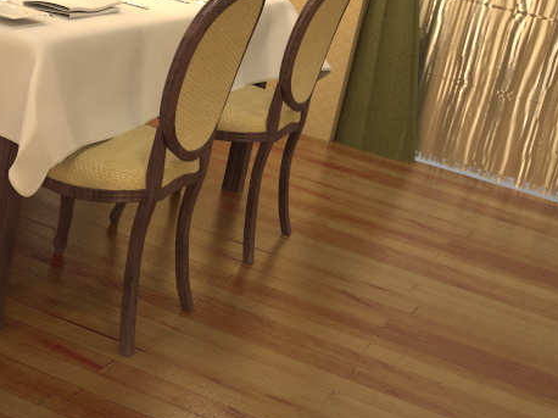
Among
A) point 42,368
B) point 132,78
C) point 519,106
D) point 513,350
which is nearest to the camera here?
point 42,368

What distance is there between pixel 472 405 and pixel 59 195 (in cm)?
156

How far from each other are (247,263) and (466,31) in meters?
2.09

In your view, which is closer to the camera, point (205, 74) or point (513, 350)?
point (205, 74)

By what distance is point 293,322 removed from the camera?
3.10 metres

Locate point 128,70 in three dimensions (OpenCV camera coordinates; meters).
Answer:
(-0.39, -0.36, 2.78)

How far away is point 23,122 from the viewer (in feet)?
7.54

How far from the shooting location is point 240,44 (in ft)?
8.99

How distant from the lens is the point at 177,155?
2.60 meters

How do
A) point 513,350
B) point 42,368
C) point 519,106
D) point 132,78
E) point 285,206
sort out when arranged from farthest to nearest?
1. point 519,106
2. point 285,206
3. point 513,350
4. point 132,78
5. point 42,368

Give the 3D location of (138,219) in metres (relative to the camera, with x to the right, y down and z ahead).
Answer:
(-0.34, 0.03, 2.61)

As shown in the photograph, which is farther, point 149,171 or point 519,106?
point 519,106

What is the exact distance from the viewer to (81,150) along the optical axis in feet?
8.48

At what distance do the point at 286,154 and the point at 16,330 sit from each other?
4.28 feet

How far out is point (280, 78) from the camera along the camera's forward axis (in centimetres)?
328

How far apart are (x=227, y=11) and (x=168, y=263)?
1.05 metres

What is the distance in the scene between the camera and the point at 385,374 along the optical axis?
2.92 meters

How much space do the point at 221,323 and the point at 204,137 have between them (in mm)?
557

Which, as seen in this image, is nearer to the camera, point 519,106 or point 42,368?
point 42,368

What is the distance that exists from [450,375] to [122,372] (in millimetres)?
933

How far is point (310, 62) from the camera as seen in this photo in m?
3.44

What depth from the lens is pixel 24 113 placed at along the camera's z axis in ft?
7.56

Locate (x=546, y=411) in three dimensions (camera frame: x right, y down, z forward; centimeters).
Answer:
(69, 53, 294)
